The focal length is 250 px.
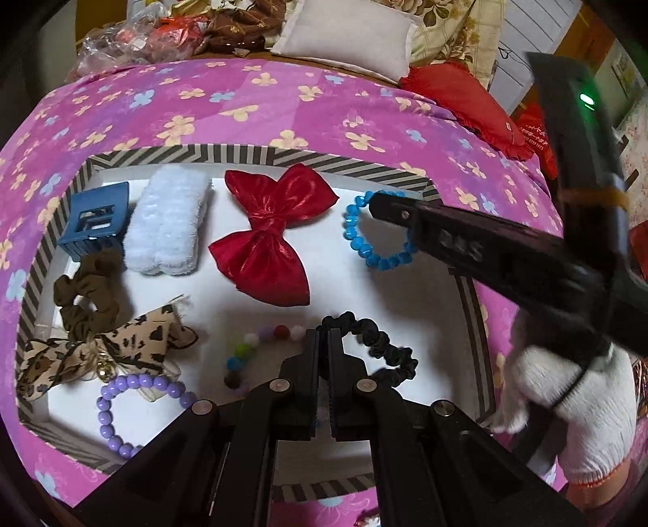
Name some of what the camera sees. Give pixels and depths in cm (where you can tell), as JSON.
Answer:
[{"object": "purple bead bracelet", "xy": [121, 413]}, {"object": "black scrunchie", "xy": [381, 344], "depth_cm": 15.1}, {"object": "white fluffy clip", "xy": [166, 226], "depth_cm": 12.3}, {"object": "brown scrunchie", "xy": [89, 296]}, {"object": "leopard bow", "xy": [101, 352]}, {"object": "red bow", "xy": [271, 239], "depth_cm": 15.9}]

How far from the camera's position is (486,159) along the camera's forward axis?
388 mm

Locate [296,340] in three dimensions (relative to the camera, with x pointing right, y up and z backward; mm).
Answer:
(-17, -42, -150)

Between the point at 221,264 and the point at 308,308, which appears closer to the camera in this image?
the point at 221,264

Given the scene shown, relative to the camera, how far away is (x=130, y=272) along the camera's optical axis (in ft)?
0.451

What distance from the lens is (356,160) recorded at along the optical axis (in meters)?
0.191

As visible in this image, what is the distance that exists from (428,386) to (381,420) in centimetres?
11.8

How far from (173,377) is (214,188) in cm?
14.8

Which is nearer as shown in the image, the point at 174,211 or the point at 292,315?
the point at 174,211

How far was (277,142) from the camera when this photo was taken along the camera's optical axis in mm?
233

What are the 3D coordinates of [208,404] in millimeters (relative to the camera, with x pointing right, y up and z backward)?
(-36, -41, -64)

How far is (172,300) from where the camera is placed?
0.140 metres

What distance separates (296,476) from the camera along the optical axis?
0.111 meters

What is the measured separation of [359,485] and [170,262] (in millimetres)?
161

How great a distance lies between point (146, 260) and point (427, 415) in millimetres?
158

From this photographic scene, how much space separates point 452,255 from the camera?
0.240 feet

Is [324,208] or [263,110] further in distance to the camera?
[263,110]

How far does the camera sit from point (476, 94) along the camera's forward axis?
1.476 ft
